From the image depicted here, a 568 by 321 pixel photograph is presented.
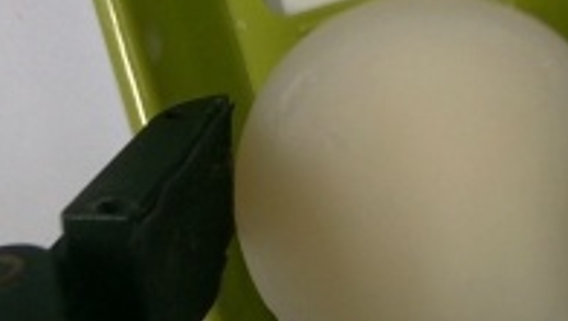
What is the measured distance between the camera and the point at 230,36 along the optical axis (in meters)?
0.133

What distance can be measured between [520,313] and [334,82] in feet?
0.152

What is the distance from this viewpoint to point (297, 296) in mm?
82

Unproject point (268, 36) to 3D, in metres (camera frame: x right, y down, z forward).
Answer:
(-0.003, -0.027, 0.134)

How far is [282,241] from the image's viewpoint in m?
0.081

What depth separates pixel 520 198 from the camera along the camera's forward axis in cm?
7.8

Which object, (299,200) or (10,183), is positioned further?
(10,183)

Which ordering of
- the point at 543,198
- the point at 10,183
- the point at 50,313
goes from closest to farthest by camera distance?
the point at 50,313
the point at 543,198
the point at 10,183

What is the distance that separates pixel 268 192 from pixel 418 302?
0.024m

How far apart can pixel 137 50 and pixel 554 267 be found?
7.8 centimetres

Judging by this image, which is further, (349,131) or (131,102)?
(131,102)

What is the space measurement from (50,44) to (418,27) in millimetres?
108

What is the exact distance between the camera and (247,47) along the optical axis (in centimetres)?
13.4

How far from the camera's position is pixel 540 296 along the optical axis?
92 millimetres

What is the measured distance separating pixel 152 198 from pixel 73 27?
9.7 centimetres

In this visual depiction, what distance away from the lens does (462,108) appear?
0.242 feet

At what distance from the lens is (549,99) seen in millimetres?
79

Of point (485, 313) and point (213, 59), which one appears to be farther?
point (213, 59)

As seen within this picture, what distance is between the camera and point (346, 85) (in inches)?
3.00

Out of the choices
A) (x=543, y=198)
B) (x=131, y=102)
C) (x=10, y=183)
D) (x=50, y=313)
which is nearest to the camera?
(x=50, y=313)

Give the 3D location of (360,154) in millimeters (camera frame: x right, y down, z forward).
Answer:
(10, -1, 77)

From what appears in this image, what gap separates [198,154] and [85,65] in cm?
8.5

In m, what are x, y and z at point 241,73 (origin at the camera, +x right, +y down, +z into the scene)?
(-0.008, -0.018, 0.134)
